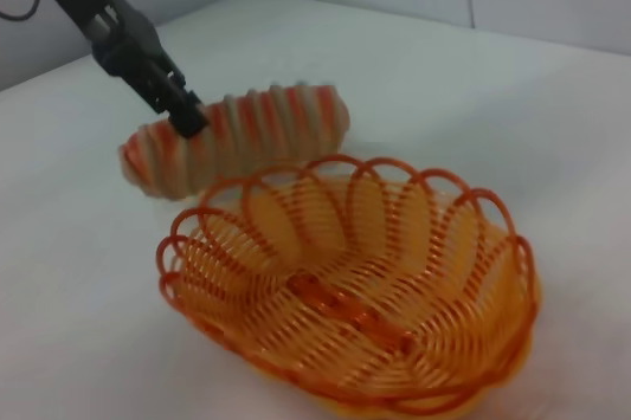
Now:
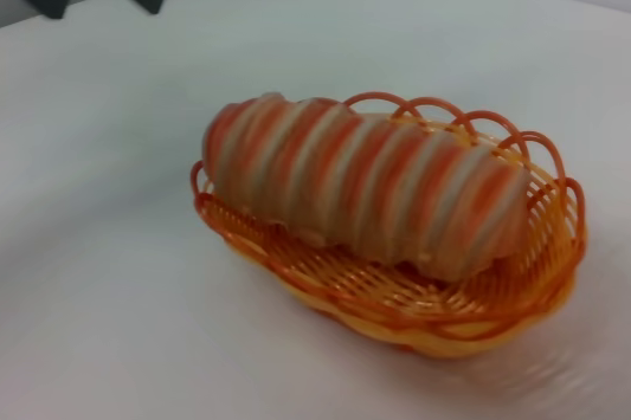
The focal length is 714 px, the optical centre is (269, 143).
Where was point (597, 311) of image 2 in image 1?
[561, 365]
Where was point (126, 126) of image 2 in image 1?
[98, 198]
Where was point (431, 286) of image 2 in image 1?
[397, 352]
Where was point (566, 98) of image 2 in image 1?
[523, 142]
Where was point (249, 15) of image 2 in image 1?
[215, 73]
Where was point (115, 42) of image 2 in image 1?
[85, 109]
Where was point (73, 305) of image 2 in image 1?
[51, 397]
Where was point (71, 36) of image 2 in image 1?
[42, 106]
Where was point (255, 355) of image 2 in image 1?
out of view
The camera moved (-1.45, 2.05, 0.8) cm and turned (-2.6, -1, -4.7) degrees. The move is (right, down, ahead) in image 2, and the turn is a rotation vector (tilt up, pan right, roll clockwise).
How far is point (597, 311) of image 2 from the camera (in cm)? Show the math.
Match in image 1: (561, 365)
Lens distortion: small
With the camera's turn undone = (561, 365) rotated by (2.6, 1, 4.7) degrees = (554, 355)
Disparity in y = 355 − 311 = 44 px
Pixels from centre = 355 − 143 = 212 px
Depth = (focal length × move down − pixels from centre × move ahead) / disparity = (714 × 2.05 − 212 × 0.8) / 44 = (1463.7 − 169.6) / 44 = 1294.1 / 44 = 29.4 cm
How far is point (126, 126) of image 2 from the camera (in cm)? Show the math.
Match in image 1: (98, 198)
Lens distortion: small
With the camera's turn undone = (98, 198) rotated by (2.6, 1, 4.7) degrees = (109, 152)
Disparity in y = 152 − 126 = 26 px
Pixels from centre = 152 − 143 = 9 px
Depth = (focal length × move down − pixels from centre × move ahead) / disparity = (714 × 2.05 − 9 × 0.8) / 26 = (1463.7 − 7.2) / 26 = 1456.5 / 26 = 56.0 cm
